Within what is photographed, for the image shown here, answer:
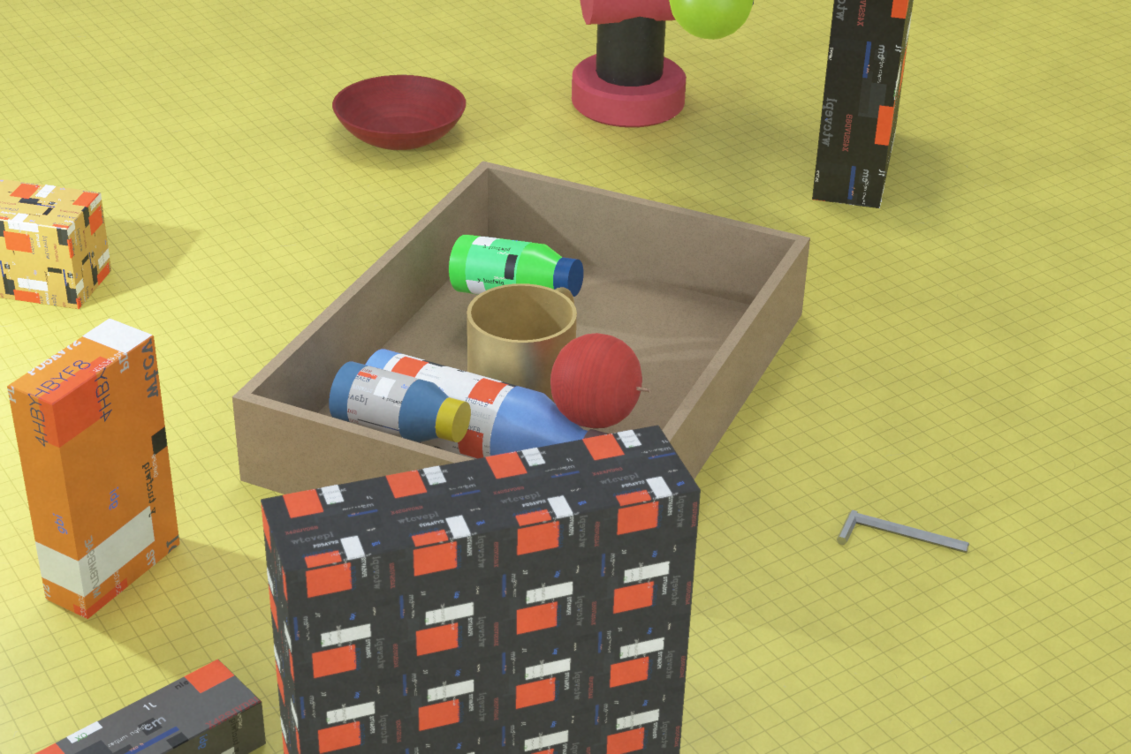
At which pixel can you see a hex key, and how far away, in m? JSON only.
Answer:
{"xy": [898, 531], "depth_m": 1.316}

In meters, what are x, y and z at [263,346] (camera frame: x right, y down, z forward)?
(-0.245, -0.025, 1.502)

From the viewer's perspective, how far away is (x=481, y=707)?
3.058 feet

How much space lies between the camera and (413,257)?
1511 millimetres

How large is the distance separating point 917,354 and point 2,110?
943mm

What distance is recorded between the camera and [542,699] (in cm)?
94.4

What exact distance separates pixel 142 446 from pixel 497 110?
747mm

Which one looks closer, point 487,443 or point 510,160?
point 487,443

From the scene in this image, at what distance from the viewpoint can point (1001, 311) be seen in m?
1.571

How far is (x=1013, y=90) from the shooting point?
1930mm

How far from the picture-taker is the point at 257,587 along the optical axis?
1258 millimetres

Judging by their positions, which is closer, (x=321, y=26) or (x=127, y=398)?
(x=127, y=398)

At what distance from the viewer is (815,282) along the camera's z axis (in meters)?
1.604

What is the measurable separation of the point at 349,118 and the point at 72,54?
0.354 m

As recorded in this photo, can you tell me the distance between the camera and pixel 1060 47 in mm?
2023

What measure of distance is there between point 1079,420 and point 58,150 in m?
0.980

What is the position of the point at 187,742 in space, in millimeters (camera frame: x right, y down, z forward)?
(-223, 216, 1089)

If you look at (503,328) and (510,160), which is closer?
(503,328)

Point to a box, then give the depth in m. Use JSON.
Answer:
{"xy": [95, 465], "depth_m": 1.184}
